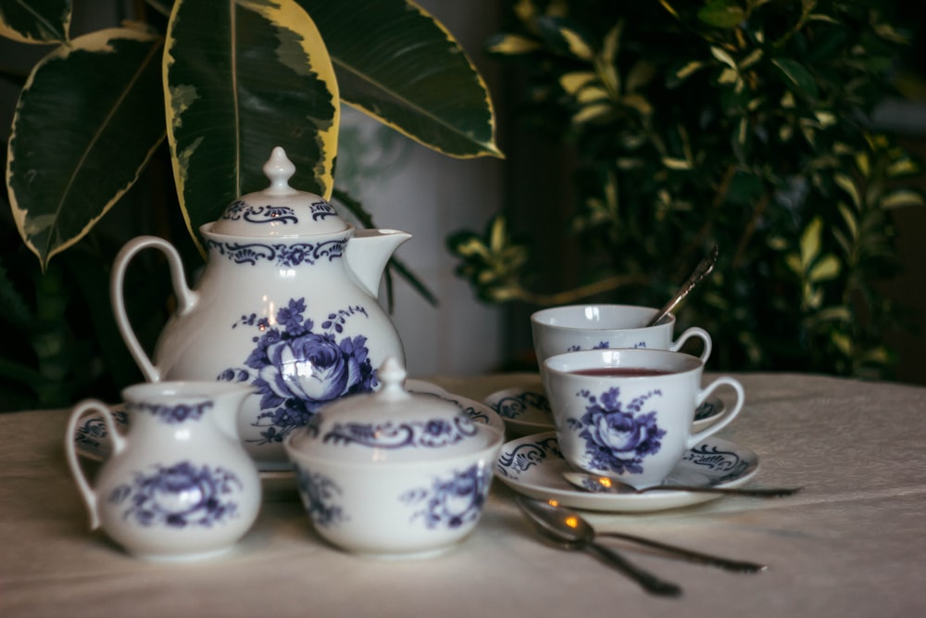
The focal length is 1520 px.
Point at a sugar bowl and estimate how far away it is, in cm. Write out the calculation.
Position in the image: (393, 471)
Edge pixels: (293, 463), (491, 474)
Apparent span = sqrt((491 - 293)^2 + (474 - 463)^2) = 198 px
Physical span ≈ 10.1 cm
Depth = focal length * physical span / apparent span = 1520 * 10.1 / 198 = 77.5 cm
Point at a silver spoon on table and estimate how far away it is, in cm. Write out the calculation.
Position in the image: (581, 529)
Edge pixels: (519, 505), (767, 568)
Apparent span = sqrt((767 - 519)^2 + (568 - 505)^2) = 256 px
Physical span ≈ 13.6 cm
Depth = focal length * physical span / apparent span = 1520 * 13.6 / 256 = 80.8 cm
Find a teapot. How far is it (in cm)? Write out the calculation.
Position in the image: (274, 310)
Edge pixels: (160, 380), (355, 230)
Apparent span = sqrt((355 - 160)^2 + (380 - 230)^2) = 246 px
Physical span ≈ 14.4 cm
Depth = focal length * physical span / apparent span = 1520 * 14.4 / 246 = 89.0 cm
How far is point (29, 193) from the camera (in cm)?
106.9
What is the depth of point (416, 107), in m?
1.146
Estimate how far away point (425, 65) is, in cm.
114.9
